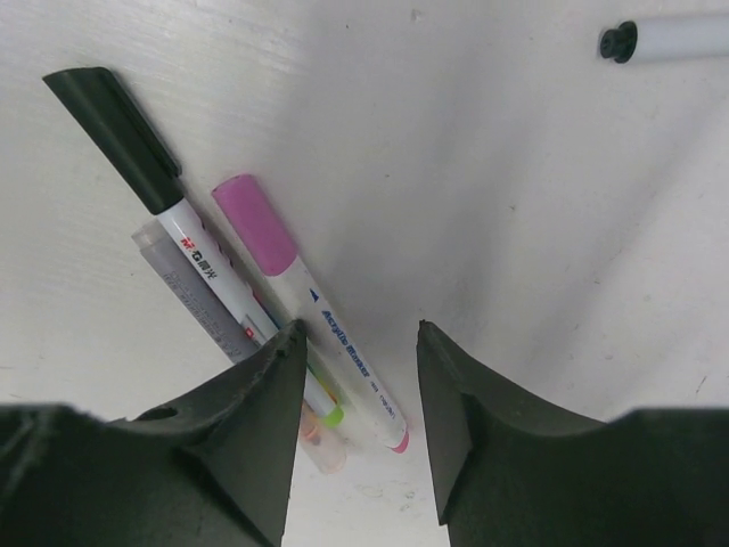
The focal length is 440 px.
fingertips to the pink cap @ 246,207, forward component along the approach axis only (cm)? Answer: 1.8 centimetres
fingertips to the small black plastic cap @ 619,42 under 5 centimetres? (Y/N) Answer: N
Q: lateral offset of the pink cap @ 246,207 from the end effector's fingertips. [cm] Answer: left: 3.4 centimetres
